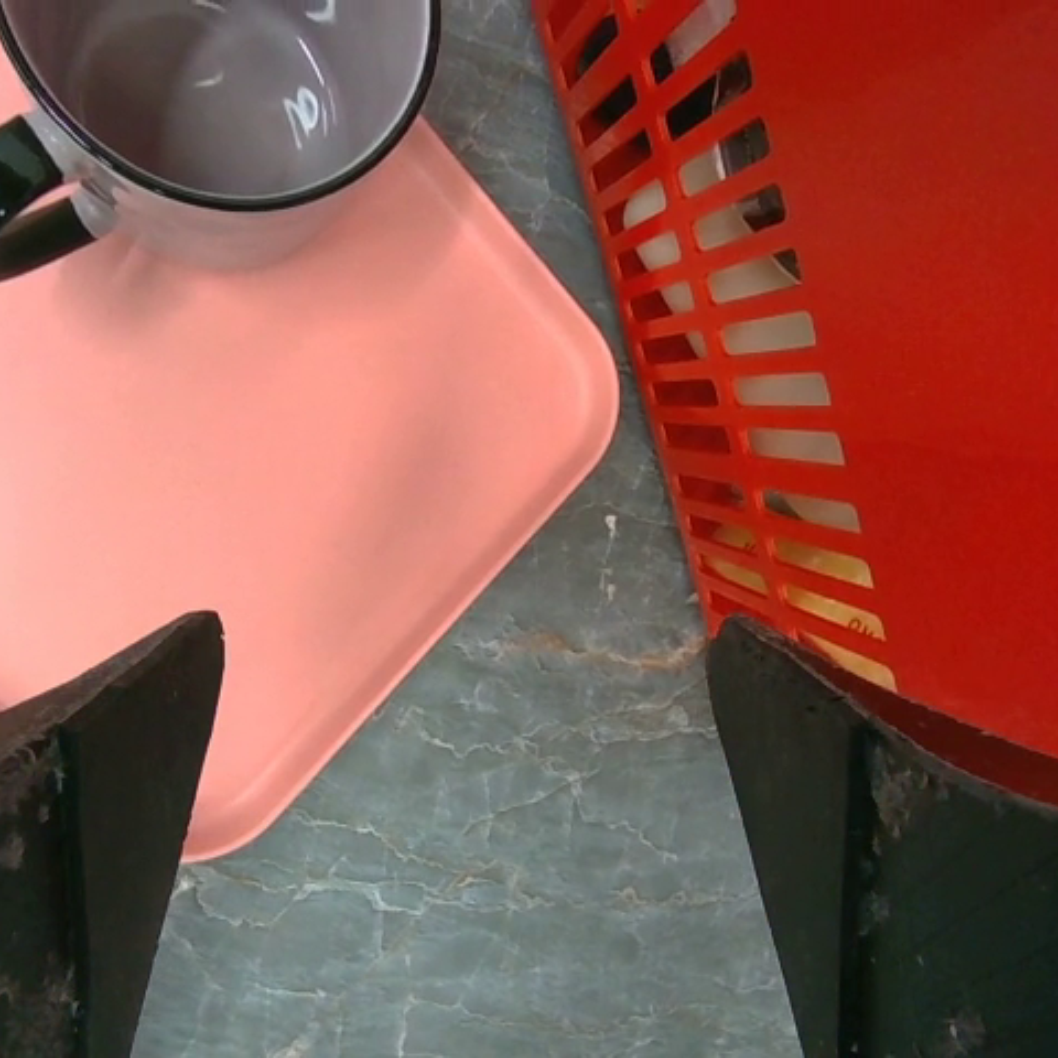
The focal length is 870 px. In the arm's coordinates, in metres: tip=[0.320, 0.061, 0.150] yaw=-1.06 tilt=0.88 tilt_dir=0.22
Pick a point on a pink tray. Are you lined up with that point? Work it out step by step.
Pink tray: pixel (34, 468)
Where the gripper would land if lowered vertically: (327, 569)
Error right in the picture ≈ -0.084 m
Error up in the picture ≈ 0.032 m
Picture right, in the arm's axes = (cos(yaw), sin(yaw)) = (cos(-1.06), sin(-1.06)) = (0.489, -0.872)
Picture up, in the arm's axes = (-sin(yaw), cos(yaw)) = (0.872, 0.489)
Move = error right * picture right + error up * picture up = -0.084 * (0.489, -0.872) + 0.032 * (0.872, 0.489) = (-0.013, 0.089) m
Target = tip + move = (0.320, 0.061) + (-0.013, 0.089) = (0.307, 0.150) m
Length of the move = sqrt((-0.013)^2 + 0.089^2) = 0.090 m
Lined up (within 0.02 m)? 0.090 >= 0.02, so no
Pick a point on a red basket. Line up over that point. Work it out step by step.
Red basket: pixel (931, 483)
Where the gripper would land if lowered vertically: (327, 569)
Error right in the picture ≈ 0.105 m
Error up in the picture ≈ 0.025 m
Picture right, in the arm's axes = (cos(yaw), sin(yaw)) = (cos(-1.06), sin(-1.06)) = (0.489, -0.872)
Picture up, in the arm's axes = (-sin(yaw), cos(yaw)) = (0.872, 0.489)
Move = error right * picture right + error up * picture up = 0.105 * (0.489, -0.872) + 0.025 * (0.872, 0.489) = (0.073, -0.079) m
Target = tip + move = (0.320, 0.061) + (0.073, -0.079) = (0.393, -0.018) m
Length of the move = sqrt(0.073^2 + (-0.079)^2) = 0.108 m
Lined up to begin with (within 0.02 m)? 0.108 >= 0.02, so no
